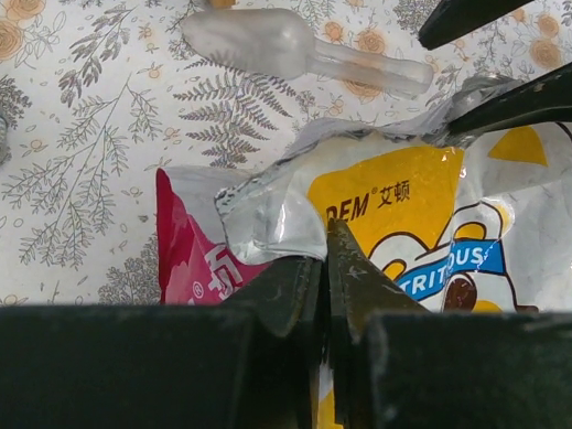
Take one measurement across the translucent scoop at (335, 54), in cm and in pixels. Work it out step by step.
Actual size ~ 24.1 cm
Edges: (182, 22), (432, 74)
Size in the image = sqrt((432 - 182)**2 + (74 - 22)**2) = 255 px
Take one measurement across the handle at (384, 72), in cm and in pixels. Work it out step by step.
Actual size ~ 12.0 cm
Edges: (313, 55), (430, 83)
Size in the image = sqrt((430 - 313)**2 + (83 - 55)**2) = 120 px
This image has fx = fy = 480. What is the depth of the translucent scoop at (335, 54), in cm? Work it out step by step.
Distance from the camera = focal length * actual size / size in the image = 480 * 24.1 / 255 = 45.4 cm
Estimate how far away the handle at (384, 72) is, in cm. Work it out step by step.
Distance from the camera = focal length * actual size / size in the image = 480 * 12.0 / 120 = 48.0 cm
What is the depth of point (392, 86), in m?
0.458
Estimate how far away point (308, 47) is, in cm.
42.4
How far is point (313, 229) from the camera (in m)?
0.120
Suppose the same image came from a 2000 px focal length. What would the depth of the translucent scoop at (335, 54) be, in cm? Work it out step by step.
Distance from the camera = focal length * actual size / size in the image = 2000 * 24.1 / 255 = 189.0 cm
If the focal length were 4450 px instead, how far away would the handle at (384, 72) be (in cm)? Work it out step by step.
Distance from the camera = focal length * actual size / size in the image = 4450 * 12.0 / 120 = 445.0 cm
